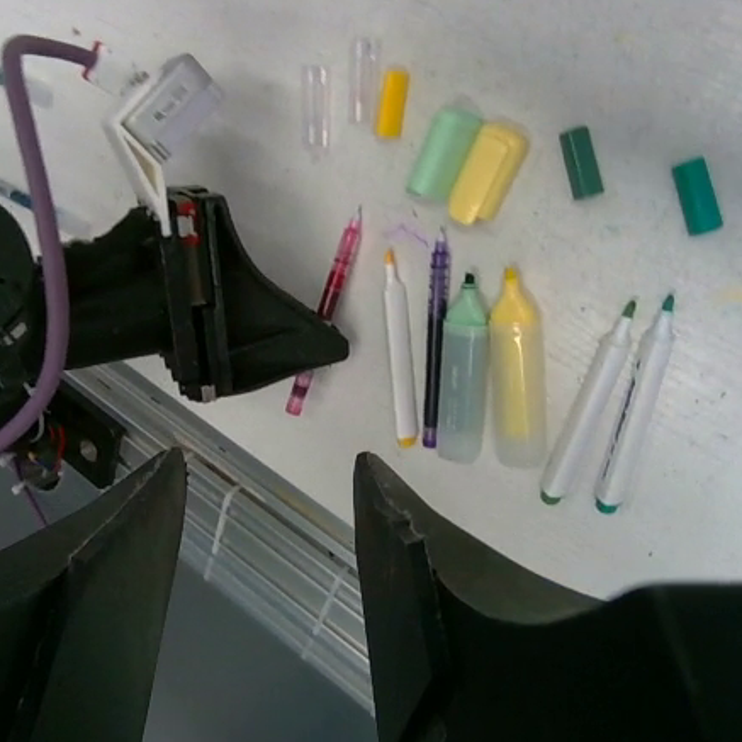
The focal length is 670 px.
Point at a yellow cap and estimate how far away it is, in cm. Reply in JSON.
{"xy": [394, 82], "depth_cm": 32.5}
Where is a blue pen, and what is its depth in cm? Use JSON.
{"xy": [75, 226], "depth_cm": 49.4}
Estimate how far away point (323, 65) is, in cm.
34.9
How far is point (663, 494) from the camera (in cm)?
32.3
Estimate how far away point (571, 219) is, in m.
0.307
